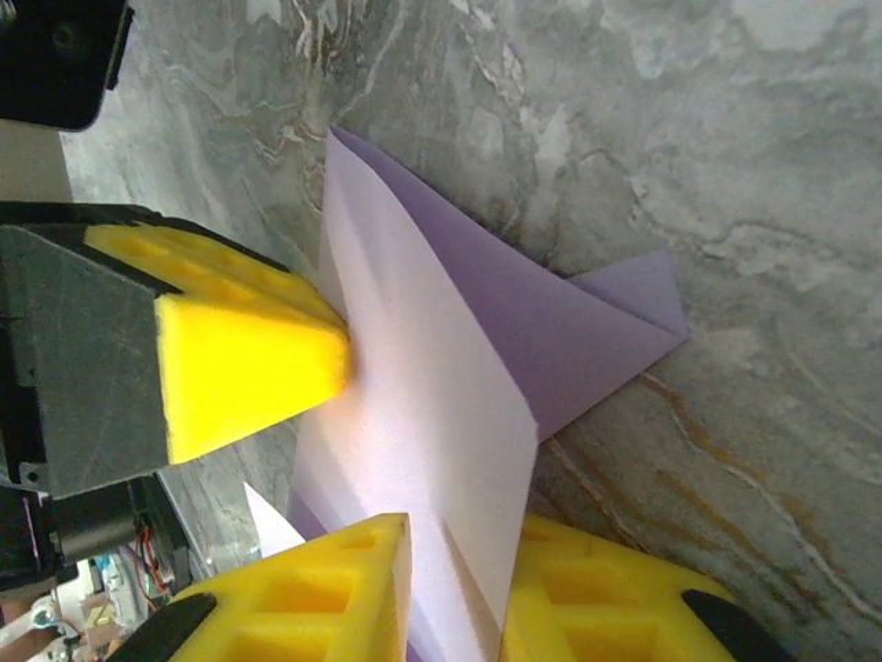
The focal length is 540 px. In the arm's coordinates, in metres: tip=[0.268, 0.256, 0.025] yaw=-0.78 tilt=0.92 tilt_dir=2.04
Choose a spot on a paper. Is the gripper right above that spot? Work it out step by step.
Paper: pixel (441, 386)
Where the gripper would land: (452, 534)
Gap right in the picture ≈ -0.006 m
Gap up in the picture ≈ 0.024 m
Picture right, in the arm's axes = (cos(yaw), sin(yaw)) = (cos(-0.78), sin(-0.78)) = (0.711, -0.703)
Picture up, in the arm's axes = (-sin(yaw), cos(yaw)) = (0.703, 0.711)
Move = gap right × picture right + gap up × picture up = -0.006 × (0.711, -0.703) + 0.024 × (0.703, 0.711) = (0.013, 0.021) m
New position = tip + move = (0.268, 0.256) + (0.013, 0.021) = (0.281, 0.277) m
Distance to move = √(0.013² + 0.021²) = 0.025 m
Lined up (within 0.02 m)? 0.025 ≥ 0.02, so no
